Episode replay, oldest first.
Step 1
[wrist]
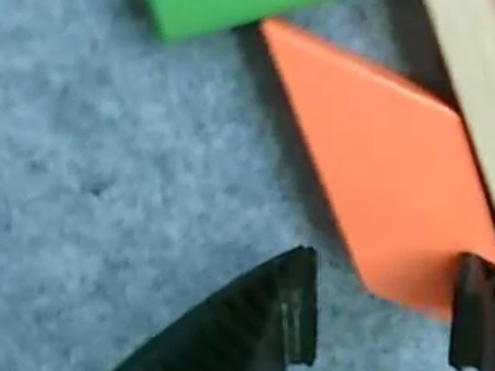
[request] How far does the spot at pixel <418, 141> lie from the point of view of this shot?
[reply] It's 10.8 cm away.
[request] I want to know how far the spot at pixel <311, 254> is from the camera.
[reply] 12.1 cm.
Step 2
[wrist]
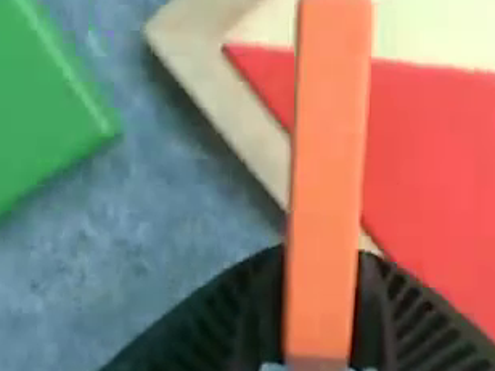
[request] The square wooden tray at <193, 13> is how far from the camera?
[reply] 14.3 cm or so.
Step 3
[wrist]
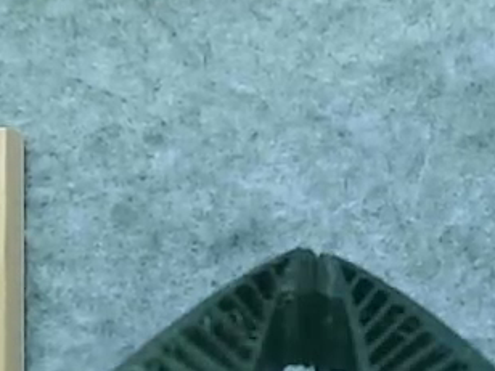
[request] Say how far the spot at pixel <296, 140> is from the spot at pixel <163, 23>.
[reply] They're about 5.3 cm apart.
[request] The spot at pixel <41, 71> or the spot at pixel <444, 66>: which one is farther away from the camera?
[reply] It's the spot at pixel <41, 71>.
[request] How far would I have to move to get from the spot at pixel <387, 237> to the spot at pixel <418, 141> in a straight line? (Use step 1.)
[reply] It's about 1.8 cm.
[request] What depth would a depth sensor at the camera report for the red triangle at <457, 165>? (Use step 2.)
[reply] Around 14.0 cm.
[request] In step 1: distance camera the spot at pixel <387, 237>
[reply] Close to 11.7 cm.
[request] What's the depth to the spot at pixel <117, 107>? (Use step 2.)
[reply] 15.7 cm or so.
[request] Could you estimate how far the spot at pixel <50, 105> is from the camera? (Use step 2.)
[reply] Estimated at 14.9 cm.
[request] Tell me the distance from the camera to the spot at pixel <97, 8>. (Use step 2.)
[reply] Around 15.3 cm.
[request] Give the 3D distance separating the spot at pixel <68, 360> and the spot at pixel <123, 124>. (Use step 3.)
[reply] I get 6.2 cm.
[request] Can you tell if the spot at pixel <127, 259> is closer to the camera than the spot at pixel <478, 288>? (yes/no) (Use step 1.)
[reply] no
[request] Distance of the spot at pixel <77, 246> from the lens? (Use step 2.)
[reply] Around 16.5 cm.
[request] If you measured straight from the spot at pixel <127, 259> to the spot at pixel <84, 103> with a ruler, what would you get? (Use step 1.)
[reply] approx 2.9 cm
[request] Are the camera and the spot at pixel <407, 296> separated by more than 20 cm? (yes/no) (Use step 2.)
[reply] no
